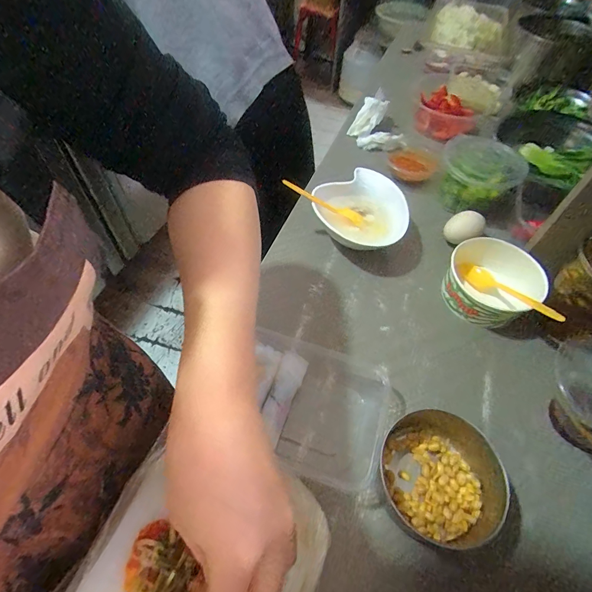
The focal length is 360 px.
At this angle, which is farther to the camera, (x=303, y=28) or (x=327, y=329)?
(x=303, y=28)

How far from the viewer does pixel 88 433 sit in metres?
0.299

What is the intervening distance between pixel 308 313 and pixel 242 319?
0.637 feet

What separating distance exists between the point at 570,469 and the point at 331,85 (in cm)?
219.7

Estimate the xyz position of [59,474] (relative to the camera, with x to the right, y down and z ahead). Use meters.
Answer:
(-0.182, 0.137, 0.274)

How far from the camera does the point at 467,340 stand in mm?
412

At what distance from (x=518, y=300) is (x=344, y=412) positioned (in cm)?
23.0

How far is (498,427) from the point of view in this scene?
364 mm

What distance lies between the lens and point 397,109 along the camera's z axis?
3.366 ft

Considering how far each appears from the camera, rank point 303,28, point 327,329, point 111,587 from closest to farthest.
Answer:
point 111,587 < point 327,329 < point 303,28

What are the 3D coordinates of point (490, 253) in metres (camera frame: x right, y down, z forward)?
(0.237, -0.051, 0.435)

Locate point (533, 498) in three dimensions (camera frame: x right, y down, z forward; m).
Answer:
(0.220, 0.188, 0.330)

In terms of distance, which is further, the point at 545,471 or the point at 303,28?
the point at 303,28

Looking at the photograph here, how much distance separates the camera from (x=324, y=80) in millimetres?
2224

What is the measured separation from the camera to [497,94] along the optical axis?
693 mm

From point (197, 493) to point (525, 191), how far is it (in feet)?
1.754

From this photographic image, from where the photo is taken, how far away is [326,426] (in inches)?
13.60

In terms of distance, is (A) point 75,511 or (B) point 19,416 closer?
(B) point 19,416

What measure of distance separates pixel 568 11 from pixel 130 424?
0.792m

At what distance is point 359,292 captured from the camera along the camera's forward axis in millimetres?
440

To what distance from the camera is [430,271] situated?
45.8 cm

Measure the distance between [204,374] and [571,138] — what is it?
72.7 cm

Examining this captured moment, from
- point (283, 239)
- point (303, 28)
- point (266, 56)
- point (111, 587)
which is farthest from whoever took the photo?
point (303, 28)
